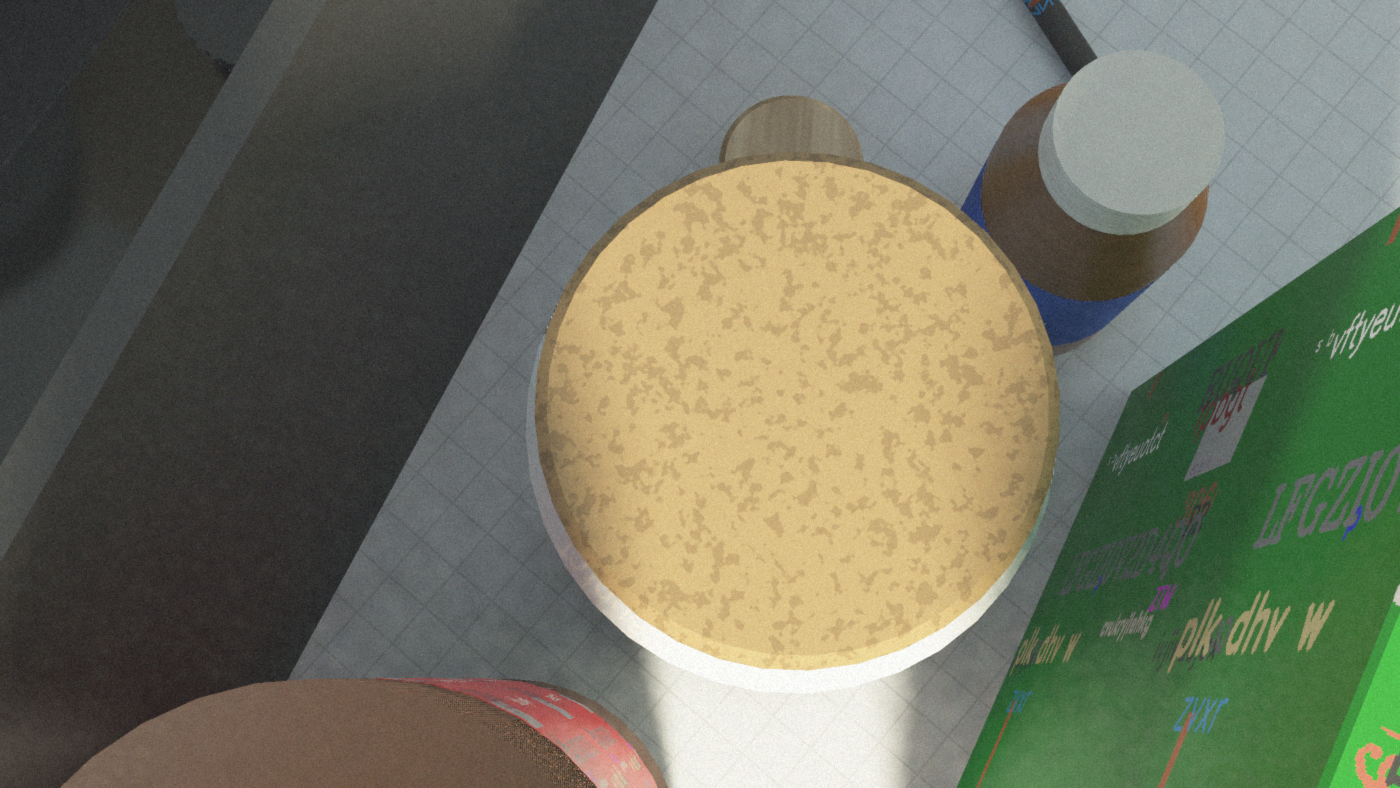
Q: Depth to the jar at column 793, row 422, please. I need it in inches.
A: 9.2
Q: Taking depth into account, what's the distance between the jar at column 793, row 422 and the bottle at column 1101, row 187, in inches?
A: 3.4
Q: distance from camera to the bottle at column 1101, row 187, in inches?
A: 11.2
Q: Is the gap between the camera and point column 349, row 427 smaller than 5 inches? Return a boolean.
A: false
